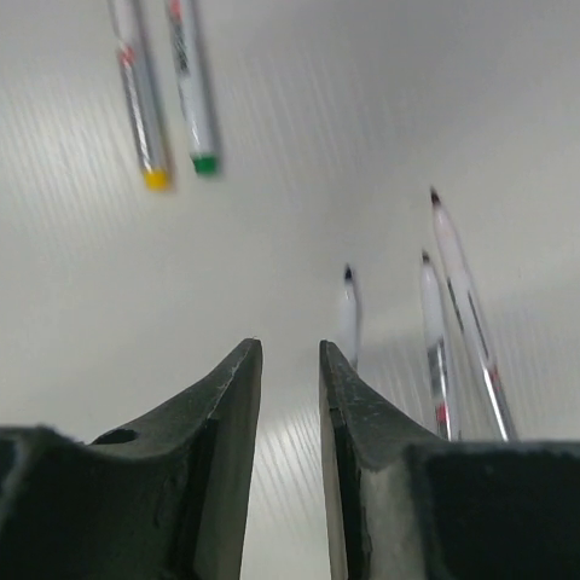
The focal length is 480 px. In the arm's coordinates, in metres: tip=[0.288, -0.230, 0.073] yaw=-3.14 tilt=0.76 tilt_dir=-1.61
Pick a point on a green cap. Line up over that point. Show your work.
Green cap: pixel (207, 163)
Spot straight below the gripper: (309, 321)
Gap right in the image: about -0.042 m
Gap up in the image: about 0.067 m
Image right, in the arm's axes = (cos(yaw), sin(yaw)) = (cos(-3.14), sin(-3.14)) = (-1.000, -0.002)
Image up, in the arm's axes = (-sin(yaw), cos(yaw)) = (0.002, -1.000)
Move = gap right * image right + gap up * image up = -0.042 * (-1.000, -0.002) + 0.067 * (0.002, -1.000) = (0.042, -0.067) m
Goal = tip + move = (0.288, -0.230) + (0.042, -0.067) = (0.330, -0.297) m
Length of the move = sqrt(0.042^2 + (-0.067)^2) = 0.079 m
Lined up before the move (within 0.02 m)? 0.079 >= 0.02, so no
